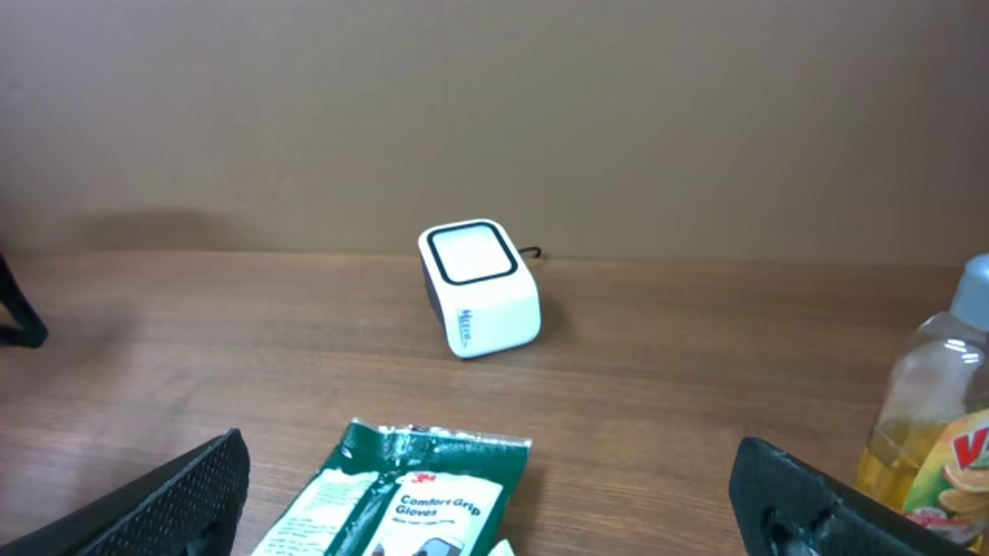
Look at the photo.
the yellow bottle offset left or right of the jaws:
right 8 in
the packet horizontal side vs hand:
left
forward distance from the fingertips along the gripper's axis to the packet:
6 in
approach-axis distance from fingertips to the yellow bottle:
4 in
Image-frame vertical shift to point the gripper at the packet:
down
